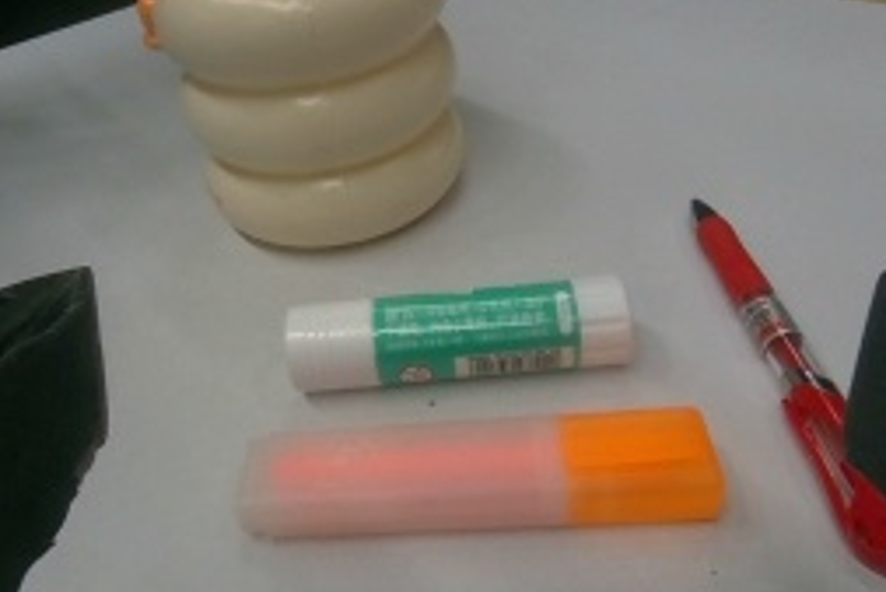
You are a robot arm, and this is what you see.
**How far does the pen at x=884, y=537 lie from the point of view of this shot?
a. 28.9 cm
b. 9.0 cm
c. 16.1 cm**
c. 16.1 cm

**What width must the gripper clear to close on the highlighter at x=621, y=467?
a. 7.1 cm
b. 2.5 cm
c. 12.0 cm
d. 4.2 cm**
b. 2.5 cm

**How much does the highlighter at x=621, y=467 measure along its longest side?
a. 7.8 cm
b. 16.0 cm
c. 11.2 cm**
c. 11.2 cm

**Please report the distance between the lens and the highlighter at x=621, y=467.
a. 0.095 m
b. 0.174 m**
b. 0.174 m

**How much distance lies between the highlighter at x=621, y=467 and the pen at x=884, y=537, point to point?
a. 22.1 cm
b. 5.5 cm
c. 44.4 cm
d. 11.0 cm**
b. 5.5 cm

